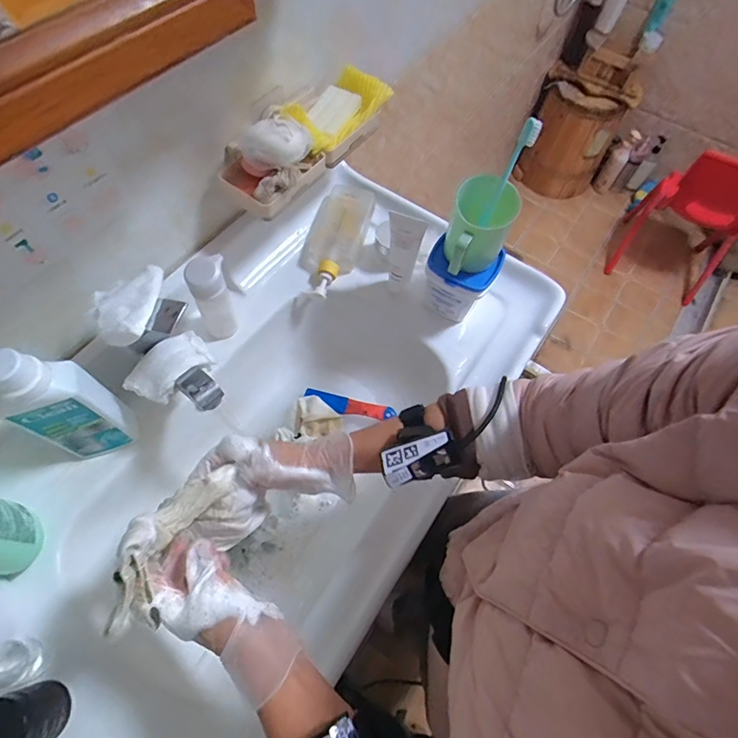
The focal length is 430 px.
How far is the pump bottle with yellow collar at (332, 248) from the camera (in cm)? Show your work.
Edges: (354, 187), (314, 296)
Actual size ≈ 19.1 cm
Apparent size = √((354 - 314)² + (296 - 187)²) = 116 px
Distance = focal length · actual size / apparent size = 430 · 19.1 / 116 = 70.8 cm
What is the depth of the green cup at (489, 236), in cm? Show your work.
Edges: (500, 177), (451, 273)
Actual size ≈ 13.9 cm
Apparent size = √((500 - 451)² + (273 - 177)²) = 108 px
Distance = focal length · actual size / apparent size = 430 · 13.9 / 108 = 55.3 cm
